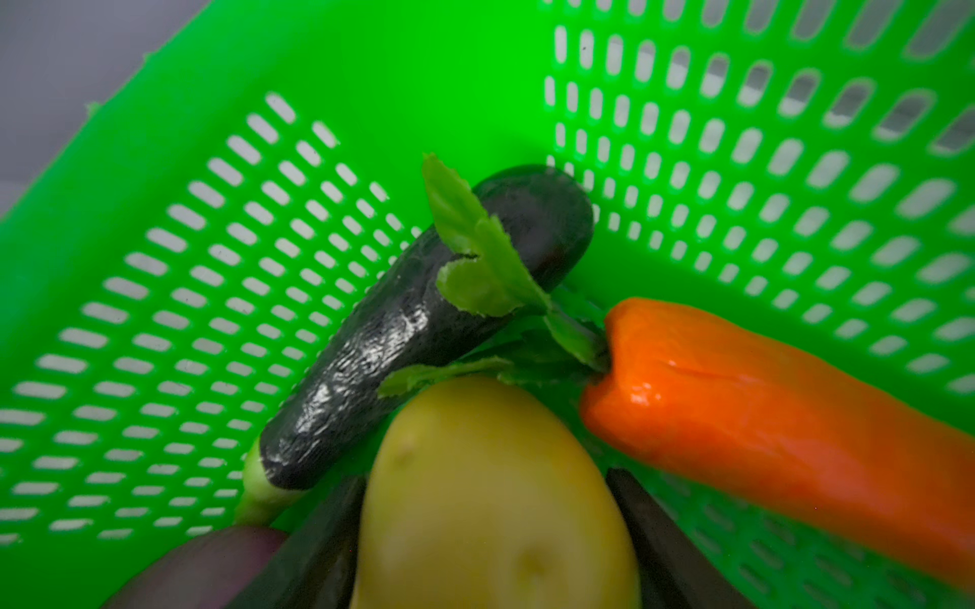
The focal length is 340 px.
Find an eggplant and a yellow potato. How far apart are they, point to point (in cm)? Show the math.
Eggplant: at (422, 326), depth ≈ 10.0 cm
Yellow potato: at (496, 537), depth ≈ 5.9 cm
Gap in the image plane ≈ 3.7 cm
Depth gap = 10.0 - 5.9 = 4.1 cm
Distance = sqrt(gap in the image plane^2 + depth gap^2) = sqrt(3.7^2 + 4.1^2) = 5.5 cm
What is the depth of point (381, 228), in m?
0.125
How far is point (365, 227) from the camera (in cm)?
12.2
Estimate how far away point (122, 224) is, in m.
0.081
